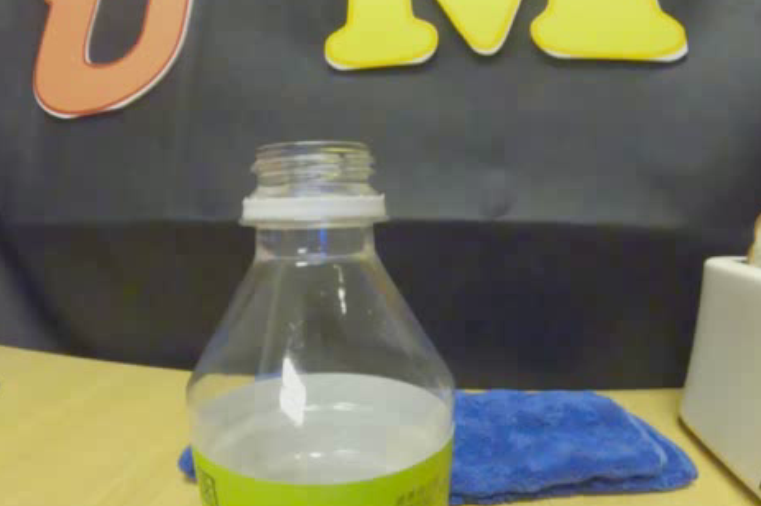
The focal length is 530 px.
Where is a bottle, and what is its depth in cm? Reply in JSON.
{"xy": [322, 377], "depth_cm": 10.2}
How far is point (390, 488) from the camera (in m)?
0.10
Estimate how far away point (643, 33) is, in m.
0.37
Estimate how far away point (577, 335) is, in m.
0.45
